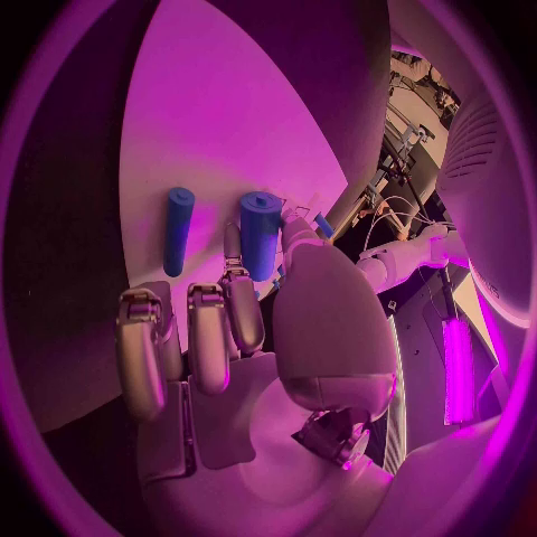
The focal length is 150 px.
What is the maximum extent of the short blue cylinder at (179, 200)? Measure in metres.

0.047 m

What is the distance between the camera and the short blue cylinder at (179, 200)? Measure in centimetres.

6.5 cm

